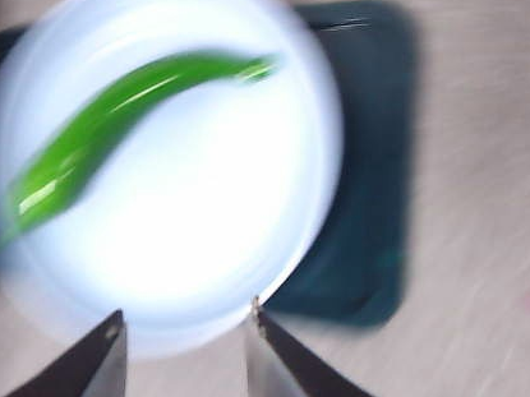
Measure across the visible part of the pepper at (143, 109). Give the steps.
Real size ≈ 14.7 cm
Opposite edges: (9, 199), (228, 53)
Size in the image = sqrt((228 - 9)^2 + (199 - 53)^2) = 263 px
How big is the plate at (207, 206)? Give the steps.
Real size ≈ 23.4 cm
Opposite edges: (13, 298), (296, 15)
Size in the image = sqrt((296 - 13)^2 + (298 - 15)^2) = 400 px
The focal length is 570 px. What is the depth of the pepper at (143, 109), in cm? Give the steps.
Distance from the camera = focal length * real size / size in the image = 570 * 14.7 / 263 = 31.9 cm
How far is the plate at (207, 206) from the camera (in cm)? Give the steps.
Distance from the camera = focal length * real size / size in the image = 570 * 23.4 / 400 = 33.3 cm
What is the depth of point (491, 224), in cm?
25.4
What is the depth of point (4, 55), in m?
0.373
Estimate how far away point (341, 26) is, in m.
0.284
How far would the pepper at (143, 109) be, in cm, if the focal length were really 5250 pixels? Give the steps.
Distance from the camera = focal length * real size / size in the image = 5250 * 14.7 / 263 = 293.4 cm
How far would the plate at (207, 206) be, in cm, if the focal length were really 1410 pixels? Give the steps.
Distance from the camera = focal length * real size / size in the image = 1410 * 23.4 / 400 = 82.5 cm
